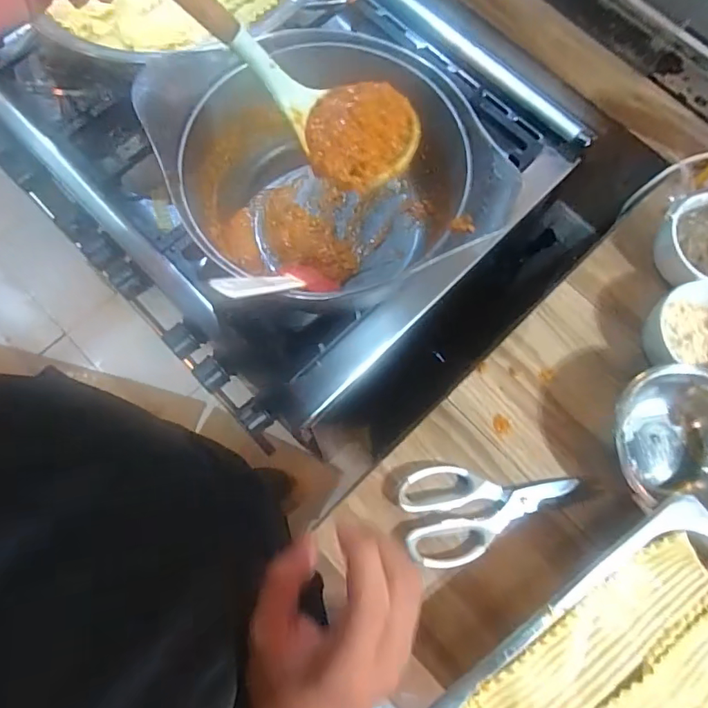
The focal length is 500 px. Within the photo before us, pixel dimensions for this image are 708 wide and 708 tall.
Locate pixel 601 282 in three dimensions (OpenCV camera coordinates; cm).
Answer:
(28.5, -8.2, 57.1)

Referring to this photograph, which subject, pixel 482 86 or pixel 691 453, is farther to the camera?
pixel 482 86

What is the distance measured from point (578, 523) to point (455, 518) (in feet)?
0.41

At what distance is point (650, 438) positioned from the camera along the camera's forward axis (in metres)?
0.52

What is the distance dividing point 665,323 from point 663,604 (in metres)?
0.28

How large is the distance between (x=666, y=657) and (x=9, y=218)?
75.59 inches

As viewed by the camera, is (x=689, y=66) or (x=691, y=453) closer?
(x=691, y=453)

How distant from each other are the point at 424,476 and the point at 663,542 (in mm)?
222

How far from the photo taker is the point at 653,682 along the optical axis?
424mm

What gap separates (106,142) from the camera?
0.68m

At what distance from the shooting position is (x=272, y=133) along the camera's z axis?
60.9cm

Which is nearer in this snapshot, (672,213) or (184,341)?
(672,213)

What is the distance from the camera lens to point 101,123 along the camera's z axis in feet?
2.23

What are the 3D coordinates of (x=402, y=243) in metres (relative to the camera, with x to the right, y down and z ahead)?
(0.057, -0.131, 0.592)

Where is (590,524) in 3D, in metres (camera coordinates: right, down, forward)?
(0.237, 0.170, 0.497)

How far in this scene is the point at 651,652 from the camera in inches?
17.06

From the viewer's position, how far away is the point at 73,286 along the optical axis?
1.49 m

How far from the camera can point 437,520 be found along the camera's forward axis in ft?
1.60

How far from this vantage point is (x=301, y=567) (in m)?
0.31

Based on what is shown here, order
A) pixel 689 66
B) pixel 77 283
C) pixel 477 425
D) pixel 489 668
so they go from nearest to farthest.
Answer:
pixel 489 668
pixel 477 425
pixel 689 66
pixel 77 283

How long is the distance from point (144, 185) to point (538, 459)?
0.59 meters

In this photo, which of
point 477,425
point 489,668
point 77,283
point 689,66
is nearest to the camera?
point 489,668

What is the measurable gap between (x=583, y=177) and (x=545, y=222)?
3.41 inches
